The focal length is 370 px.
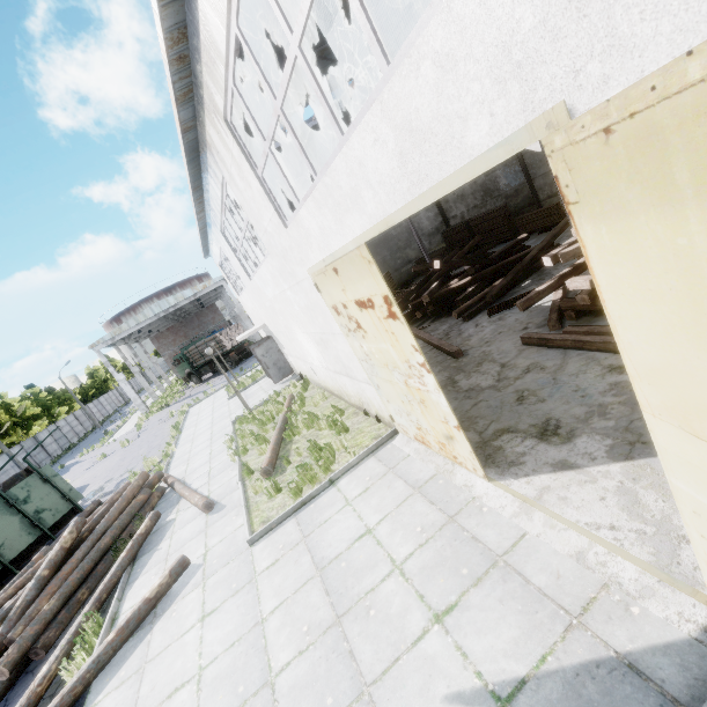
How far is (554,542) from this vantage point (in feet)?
13.9

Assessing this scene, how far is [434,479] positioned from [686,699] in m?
3.78

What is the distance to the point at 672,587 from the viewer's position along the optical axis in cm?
324

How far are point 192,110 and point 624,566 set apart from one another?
10.1 meters

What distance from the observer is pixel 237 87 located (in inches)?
216

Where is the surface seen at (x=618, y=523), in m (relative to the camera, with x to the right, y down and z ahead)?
(2.85, 1.83, 3.95)

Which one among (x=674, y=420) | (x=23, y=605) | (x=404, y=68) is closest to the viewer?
(x=674, y=420)

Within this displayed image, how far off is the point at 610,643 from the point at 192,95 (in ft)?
32.9

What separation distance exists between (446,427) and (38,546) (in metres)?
16.6

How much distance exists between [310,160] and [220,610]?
708 centimetres

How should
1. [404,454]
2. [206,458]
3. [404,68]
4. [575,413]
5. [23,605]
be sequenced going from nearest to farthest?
[404,68], [575,413], [404,454], [23,605], [206,458]

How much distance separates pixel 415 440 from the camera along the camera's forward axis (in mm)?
7412

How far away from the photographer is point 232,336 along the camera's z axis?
114 ft

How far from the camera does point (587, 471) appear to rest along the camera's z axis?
4.74 metres

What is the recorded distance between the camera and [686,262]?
1521 mm

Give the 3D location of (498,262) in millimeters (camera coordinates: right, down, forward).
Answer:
(5481, -3455, 13923)

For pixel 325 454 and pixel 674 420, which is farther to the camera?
pixel 325 454

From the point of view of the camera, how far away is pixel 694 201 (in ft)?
4.47

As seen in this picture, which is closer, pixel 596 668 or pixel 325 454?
pixel 596 668

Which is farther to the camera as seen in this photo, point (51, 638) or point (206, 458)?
point (206, 458)

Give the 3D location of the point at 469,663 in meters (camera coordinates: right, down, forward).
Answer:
(1.13, 3.03, 3.61)

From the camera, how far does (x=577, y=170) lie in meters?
1.83

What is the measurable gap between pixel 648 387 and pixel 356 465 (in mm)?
6453
